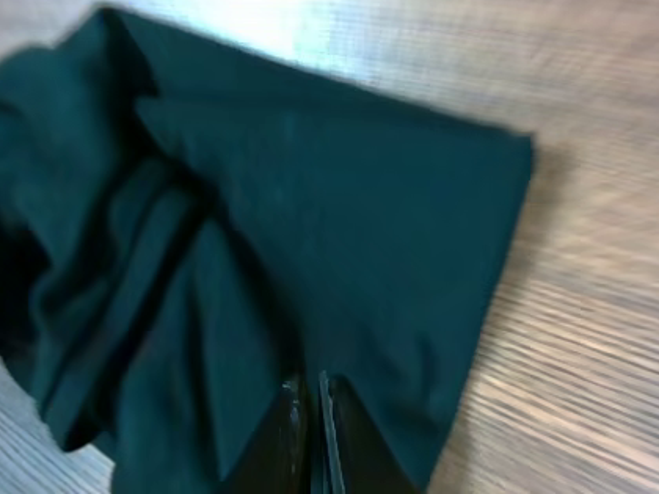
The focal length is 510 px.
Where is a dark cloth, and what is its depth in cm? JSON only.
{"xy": [152, 217], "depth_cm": 21.8}
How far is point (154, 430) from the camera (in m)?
0.21
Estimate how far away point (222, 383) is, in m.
0.21
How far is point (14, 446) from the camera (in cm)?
29.5
